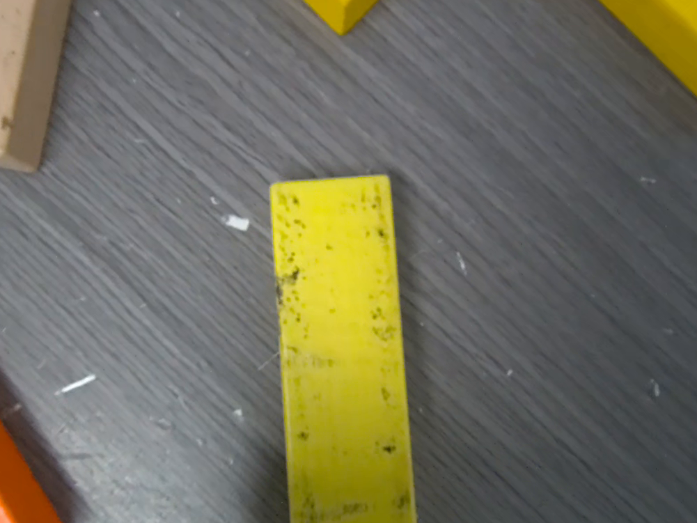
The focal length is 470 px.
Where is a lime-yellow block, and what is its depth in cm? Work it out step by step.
Pixel: (337, 279)
Opposite edges: (283, 387), (404, 378)
Span in the image = √((404 - 283)² + (387 - 378)²) = 121 px
Real span ≈ 2.8 cm
Depth = focal length · real span / span in the image = 470 · 2.8 / 121 = 10.9 cm
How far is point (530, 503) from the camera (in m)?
0.122
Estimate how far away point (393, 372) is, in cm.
10.9
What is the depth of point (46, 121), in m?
0.125
